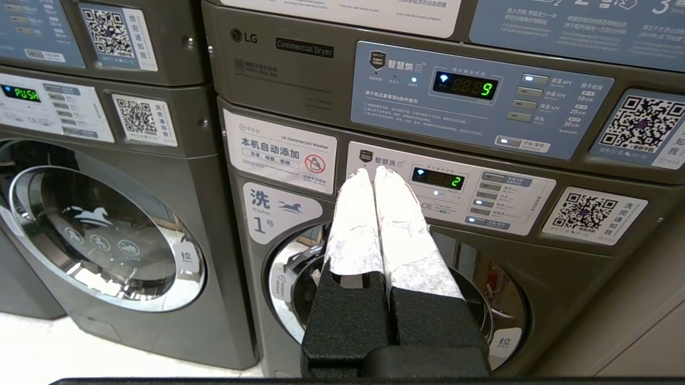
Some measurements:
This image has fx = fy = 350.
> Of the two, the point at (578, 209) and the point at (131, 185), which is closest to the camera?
point at (578, 209)
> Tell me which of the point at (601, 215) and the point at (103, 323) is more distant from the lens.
point at (103, 323)
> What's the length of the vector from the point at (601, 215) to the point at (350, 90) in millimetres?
398
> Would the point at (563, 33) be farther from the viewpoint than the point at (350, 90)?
no
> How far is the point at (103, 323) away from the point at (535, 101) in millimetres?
1312
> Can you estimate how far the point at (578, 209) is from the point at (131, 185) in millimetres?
787
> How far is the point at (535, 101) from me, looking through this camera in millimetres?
400
